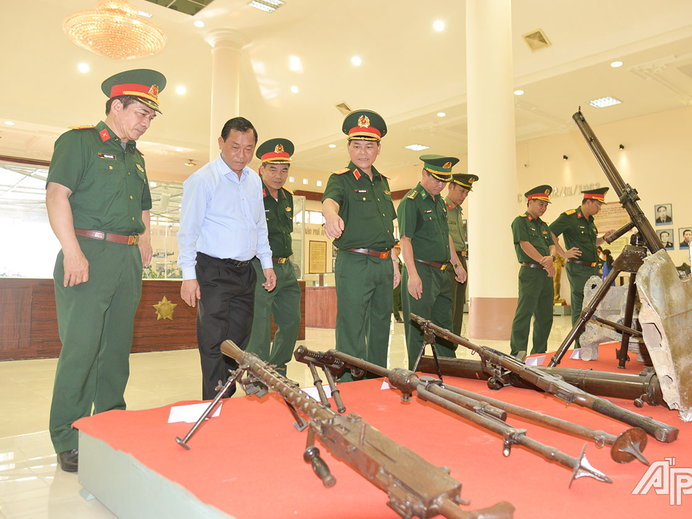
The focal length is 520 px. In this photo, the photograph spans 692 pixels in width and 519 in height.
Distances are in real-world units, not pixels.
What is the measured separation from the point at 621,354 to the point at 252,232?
2.56 m

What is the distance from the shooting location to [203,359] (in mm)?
2709

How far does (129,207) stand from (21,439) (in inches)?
51.3

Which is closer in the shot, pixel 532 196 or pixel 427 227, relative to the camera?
pixel 427 227

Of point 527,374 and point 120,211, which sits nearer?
point 527,374

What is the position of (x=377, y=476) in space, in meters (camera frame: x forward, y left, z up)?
(1.09, -0.07, -0.46)

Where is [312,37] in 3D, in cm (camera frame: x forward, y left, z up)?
(1072, 68, 457)

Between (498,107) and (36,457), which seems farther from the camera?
(498,107)

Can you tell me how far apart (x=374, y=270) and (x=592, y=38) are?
27.1 ft

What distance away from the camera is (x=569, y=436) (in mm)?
1932

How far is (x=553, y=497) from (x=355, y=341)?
1839 millimetres

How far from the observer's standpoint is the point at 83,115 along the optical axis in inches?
491

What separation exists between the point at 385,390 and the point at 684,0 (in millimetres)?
8507

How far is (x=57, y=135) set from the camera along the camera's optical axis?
1305cm

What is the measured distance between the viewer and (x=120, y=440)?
73.1 inches

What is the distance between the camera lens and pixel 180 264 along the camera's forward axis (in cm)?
268

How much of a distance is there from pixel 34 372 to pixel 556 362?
439cm

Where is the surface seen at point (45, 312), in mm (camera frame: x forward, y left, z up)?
(5618, 3152, -555)

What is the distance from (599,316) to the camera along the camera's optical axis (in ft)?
13.2

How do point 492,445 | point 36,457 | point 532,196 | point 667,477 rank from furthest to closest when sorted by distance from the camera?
point 532,196, point 36,457, point 492,445, point 667,477

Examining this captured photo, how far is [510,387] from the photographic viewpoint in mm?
2895

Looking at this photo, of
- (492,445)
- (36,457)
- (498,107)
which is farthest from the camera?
(498,107)

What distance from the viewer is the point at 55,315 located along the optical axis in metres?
5.63
